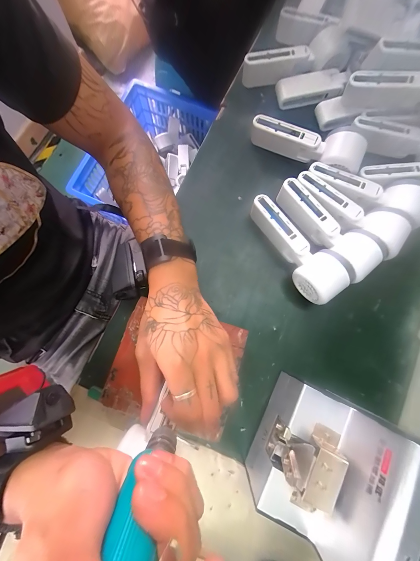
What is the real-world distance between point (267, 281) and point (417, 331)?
213mm

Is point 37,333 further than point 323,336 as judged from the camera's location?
Yes

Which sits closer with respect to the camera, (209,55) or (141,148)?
(141,148)

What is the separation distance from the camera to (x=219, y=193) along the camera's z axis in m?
0.36

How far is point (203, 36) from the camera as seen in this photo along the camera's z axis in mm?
588

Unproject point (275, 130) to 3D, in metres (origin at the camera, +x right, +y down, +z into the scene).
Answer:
(0.095, -0.218, 0.335)

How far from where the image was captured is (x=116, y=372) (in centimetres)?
26.7

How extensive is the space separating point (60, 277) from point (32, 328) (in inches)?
4.06

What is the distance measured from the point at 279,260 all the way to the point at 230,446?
0.833 ft

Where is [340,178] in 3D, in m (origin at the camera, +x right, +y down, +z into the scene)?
(0.182, -0.142, 0.319)

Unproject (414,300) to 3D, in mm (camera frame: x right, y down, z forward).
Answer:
(287, 28, 322)

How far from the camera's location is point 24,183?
0.840 feet

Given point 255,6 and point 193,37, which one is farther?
point 193,37

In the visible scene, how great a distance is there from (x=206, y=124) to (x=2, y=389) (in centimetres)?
113.6

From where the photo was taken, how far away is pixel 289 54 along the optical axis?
34.8 centimetres

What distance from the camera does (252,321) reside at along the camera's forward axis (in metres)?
0.33

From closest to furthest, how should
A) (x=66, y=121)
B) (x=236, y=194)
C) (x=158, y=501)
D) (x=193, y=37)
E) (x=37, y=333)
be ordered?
(x=158, y=501) < (x=66, y=121) < (x=236, y=194) < (x=37, y=333) < (x=193, y=37)

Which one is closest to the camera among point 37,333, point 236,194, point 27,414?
point 27,414

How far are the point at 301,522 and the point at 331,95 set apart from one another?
0.53 meters

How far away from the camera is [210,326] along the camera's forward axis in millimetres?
232

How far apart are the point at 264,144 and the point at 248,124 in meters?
0.07

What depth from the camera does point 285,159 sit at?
0.37 metres

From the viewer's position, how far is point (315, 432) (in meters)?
0.22
